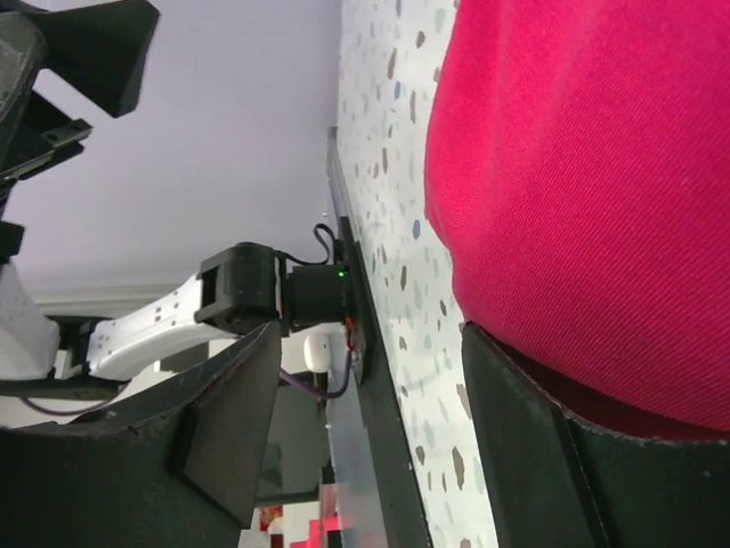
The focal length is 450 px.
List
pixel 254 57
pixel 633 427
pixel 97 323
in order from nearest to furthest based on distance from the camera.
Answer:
1. pixel 633 427
2. pixel 97 323
3. pixel 254 57

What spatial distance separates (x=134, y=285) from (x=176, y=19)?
1.481 feet

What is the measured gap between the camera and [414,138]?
0.874 feet

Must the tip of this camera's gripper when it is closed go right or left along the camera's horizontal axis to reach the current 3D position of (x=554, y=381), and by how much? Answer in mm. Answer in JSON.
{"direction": "right", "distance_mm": 39}

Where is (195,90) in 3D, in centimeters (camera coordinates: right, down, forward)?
(-23.8, -25.3, 59.3)

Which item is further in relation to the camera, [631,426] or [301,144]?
[301,144]

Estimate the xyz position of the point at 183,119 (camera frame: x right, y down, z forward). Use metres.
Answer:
(-0.264, -0.223, 0.615)

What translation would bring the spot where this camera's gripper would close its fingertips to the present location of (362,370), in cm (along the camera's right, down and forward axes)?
(-1.0, 6.5, 26.6)

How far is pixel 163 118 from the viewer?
61.0cm

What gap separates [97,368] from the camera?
487 millimetres

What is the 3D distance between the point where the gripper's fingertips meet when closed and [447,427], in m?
0.108

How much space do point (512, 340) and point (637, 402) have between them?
0.031m

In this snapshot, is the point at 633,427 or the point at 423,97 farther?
the point at 423,97

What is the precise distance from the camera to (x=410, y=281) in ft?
0.948

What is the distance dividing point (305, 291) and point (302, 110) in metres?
0.315

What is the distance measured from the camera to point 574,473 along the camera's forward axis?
0.067 metres

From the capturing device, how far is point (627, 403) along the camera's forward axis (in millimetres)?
78

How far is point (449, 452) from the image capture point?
0.753ft

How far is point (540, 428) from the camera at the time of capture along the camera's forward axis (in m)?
0.081

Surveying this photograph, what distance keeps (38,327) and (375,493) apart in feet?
1.258

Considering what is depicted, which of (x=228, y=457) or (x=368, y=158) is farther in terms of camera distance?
(x=368, y=158)

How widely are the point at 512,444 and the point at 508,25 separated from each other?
0.091m

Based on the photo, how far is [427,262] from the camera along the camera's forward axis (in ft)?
0.826

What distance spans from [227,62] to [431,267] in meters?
0.483

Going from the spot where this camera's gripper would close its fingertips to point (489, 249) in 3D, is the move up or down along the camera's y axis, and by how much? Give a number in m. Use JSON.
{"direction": "up", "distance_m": 0.025}

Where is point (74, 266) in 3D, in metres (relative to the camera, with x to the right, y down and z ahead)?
(-0.502, -0.024, 0.744)

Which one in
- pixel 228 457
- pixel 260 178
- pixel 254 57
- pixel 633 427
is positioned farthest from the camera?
pixel 260 178
